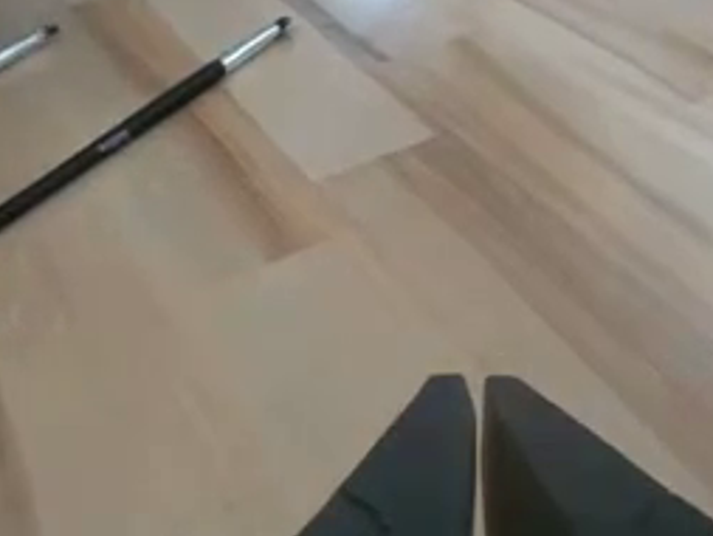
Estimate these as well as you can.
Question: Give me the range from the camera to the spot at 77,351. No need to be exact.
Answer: 21cm

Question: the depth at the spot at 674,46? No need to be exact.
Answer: 29cm

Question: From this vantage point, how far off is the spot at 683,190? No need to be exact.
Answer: 24cm

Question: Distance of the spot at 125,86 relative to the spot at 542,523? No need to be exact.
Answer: 27cm

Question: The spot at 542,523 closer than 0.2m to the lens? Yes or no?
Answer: yes

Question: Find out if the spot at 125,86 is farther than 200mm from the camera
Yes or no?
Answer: yes

